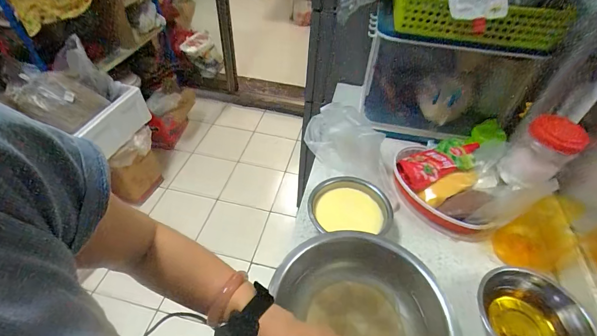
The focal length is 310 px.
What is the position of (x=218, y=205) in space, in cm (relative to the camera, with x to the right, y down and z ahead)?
(-41.3, 19.4, 160.0)

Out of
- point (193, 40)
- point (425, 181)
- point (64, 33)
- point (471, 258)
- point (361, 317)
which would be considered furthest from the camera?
point (193, 40)

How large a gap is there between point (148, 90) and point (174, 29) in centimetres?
53.1

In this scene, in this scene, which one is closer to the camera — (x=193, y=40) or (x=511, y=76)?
(x=511, y=76)

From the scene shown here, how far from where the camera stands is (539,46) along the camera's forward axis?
0.65m

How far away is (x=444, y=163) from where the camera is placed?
0.70 meters

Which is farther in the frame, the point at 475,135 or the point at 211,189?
the point at 211,189

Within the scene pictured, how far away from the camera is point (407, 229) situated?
65.7 centimetres

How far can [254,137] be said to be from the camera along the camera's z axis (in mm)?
1973

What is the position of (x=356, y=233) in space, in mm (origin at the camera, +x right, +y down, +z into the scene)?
(104, 117, 558)

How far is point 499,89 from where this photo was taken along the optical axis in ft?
2.53

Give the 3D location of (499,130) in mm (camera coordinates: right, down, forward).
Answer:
(476, -88, 735)

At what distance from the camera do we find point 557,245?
0.60 m

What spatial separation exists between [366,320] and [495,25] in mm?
610

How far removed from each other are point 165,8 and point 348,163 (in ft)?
5.80

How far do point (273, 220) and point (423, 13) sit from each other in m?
1.19

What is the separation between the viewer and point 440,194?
67.7cm

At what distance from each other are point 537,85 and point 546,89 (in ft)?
0.17

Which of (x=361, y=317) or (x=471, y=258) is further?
(x=471, y=258)

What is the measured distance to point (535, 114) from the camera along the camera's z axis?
2.329 ft

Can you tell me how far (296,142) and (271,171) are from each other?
0.822 ft

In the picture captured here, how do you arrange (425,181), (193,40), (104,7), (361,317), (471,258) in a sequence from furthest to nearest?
(193,40) → (104,7) → (425,181) → (471,258) → (361,317)

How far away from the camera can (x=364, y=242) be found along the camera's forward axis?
1.826ft
